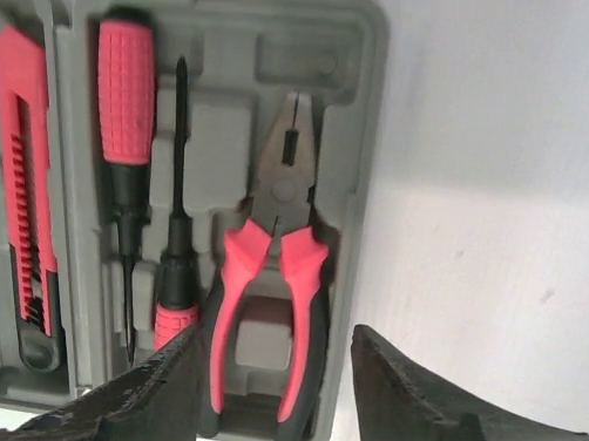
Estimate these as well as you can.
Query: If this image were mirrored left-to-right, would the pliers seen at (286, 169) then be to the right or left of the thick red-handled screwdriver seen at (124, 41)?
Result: left
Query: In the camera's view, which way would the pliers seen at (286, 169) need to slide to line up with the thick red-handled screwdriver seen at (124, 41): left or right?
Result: left
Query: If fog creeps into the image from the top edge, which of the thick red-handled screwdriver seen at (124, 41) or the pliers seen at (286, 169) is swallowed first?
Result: the thick red-handled screwdriver
